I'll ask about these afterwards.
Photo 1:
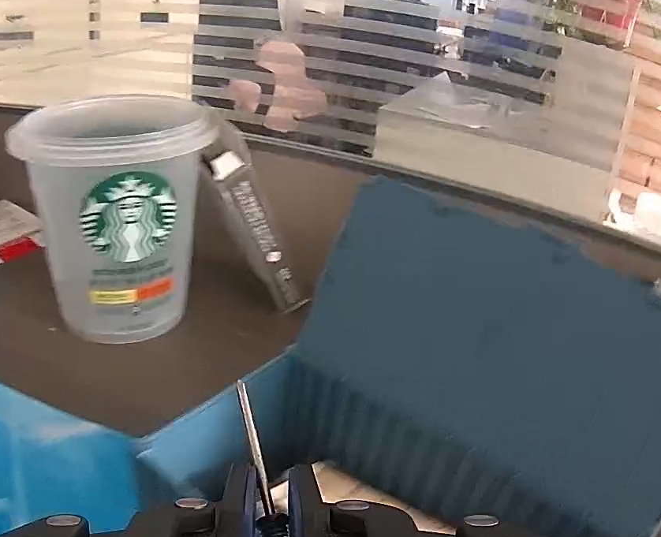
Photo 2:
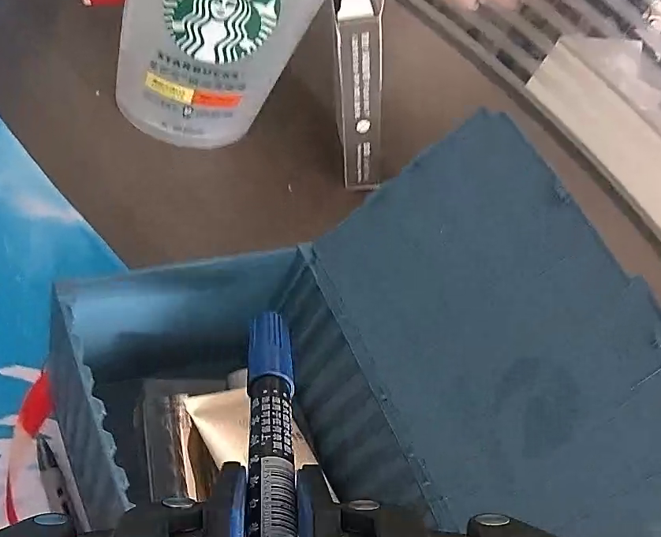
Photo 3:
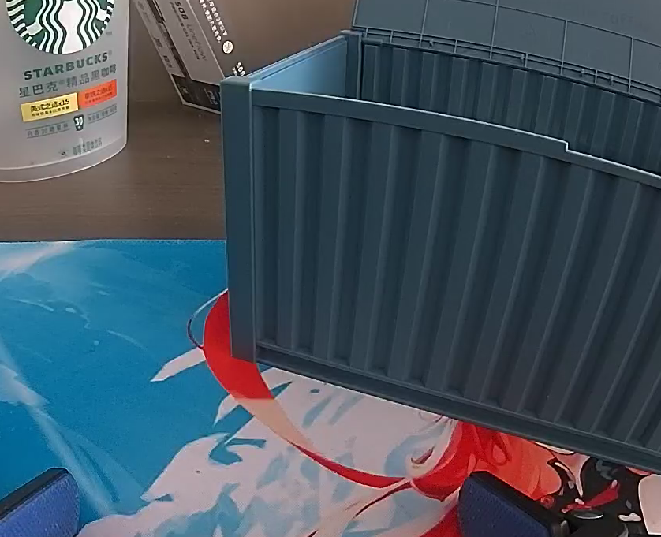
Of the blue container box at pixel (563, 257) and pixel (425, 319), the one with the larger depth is pixel (425, 319).
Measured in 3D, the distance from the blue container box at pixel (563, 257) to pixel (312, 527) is 0.095 m.
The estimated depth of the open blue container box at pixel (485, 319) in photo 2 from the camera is 0.207 m.
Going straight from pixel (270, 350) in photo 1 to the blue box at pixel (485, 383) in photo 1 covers 0.241 m.
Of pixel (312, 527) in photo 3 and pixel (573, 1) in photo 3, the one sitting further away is pixel (573, 1) in photo 3.
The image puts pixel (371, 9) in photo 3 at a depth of 0.234 m.
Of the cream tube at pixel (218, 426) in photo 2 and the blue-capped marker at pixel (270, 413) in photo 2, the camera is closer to the blue-capped marker.
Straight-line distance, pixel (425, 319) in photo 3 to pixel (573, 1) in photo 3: 0.154 m.
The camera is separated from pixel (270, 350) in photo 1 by 0.468 m.
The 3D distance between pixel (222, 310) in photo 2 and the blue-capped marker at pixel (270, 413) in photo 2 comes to 0.133 m.
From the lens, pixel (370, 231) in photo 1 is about 0.299 m away.
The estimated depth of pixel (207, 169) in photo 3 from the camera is 0.348 m.
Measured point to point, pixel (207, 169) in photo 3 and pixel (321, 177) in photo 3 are 0.208 m apart.
